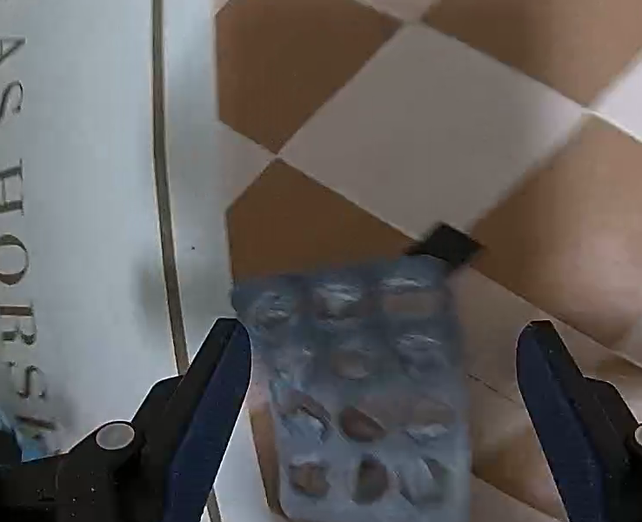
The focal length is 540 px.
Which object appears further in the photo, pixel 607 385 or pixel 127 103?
pixel 127 103

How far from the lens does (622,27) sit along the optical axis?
0.382 ft

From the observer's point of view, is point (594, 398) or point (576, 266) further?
point (576, 266)

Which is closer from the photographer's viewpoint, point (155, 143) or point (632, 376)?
point (632, 376)

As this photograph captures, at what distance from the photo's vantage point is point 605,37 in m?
0.119

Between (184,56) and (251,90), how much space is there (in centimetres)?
3.0

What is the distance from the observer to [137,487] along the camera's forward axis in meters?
0.075

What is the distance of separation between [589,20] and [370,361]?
111mm

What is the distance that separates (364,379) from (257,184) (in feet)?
0.212

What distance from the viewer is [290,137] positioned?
15.3 centimetres

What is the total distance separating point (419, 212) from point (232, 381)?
67 mm

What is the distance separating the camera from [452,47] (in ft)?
0.441

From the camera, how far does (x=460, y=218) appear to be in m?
0.138

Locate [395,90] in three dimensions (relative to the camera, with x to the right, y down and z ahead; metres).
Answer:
(0.020, -0.046, 0.141)

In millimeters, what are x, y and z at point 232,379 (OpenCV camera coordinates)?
(-18, 25, 109)

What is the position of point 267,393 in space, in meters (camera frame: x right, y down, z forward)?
(-0.017, 0.041, 0.162)

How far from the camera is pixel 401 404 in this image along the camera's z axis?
0.146m

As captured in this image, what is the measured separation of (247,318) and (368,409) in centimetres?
4.4

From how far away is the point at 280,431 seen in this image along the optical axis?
0.528 feet

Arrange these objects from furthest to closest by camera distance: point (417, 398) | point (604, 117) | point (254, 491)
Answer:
point (254, 491), point (417, 398), point (604, 117)

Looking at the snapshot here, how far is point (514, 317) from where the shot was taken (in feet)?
0.442

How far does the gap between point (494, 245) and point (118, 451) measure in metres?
0.102

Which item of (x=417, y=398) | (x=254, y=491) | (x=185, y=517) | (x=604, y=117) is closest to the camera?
(x=185, y=517)
